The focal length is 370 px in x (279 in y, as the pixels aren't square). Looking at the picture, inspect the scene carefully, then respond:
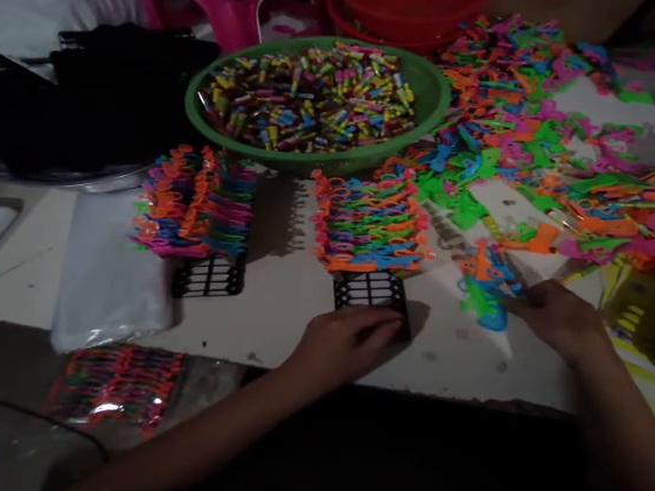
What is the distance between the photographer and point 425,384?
41.5 cm

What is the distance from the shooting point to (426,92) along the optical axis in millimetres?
498

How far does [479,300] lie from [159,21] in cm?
84.3

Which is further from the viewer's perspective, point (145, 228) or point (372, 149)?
point (372, 149)

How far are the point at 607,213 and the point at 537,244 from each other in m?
0.109

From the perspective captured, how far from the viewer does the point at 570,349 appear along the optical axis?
1.123 feet

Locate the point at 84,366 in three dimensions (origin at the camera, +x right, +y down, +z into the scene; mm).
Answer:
(-507, 325, 866)

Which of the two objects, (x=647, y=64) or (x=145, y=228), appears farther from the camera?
(x=647, y=64)

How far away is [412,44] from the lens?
533 millimetres

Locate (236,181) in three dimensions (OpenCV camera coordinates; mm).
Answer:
(-111, -105, 445)

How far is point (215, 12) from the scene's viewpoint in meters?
0.532

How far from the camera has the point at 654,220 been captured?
45.3 cm

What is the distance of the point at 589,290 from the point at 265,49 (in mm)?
645

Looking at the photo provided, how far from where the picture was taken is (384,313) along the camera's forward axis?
363 mm

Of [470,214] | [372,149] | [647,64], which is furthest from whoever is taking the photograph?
[647,64]

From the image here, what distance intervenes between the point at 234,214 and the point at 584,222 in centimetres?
44.9

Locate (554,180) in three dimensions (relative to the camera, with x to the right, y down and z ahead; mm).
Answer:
(336, -128, 522)

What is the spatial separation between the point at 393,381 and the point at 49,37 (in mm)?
843

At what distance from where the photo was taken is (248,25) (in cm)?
54.2

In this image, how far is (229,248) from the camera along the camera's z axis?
0.416 m

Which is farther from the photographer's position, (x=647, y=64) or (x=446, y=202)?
(x=647, y=64)

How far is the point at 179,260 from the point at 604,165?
25.24 inches

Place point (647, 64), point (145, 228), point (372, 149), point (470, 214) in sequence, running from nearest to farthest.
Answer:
point (145, 228)
point (372, 149)
point (470, 214)
point (647, 64)
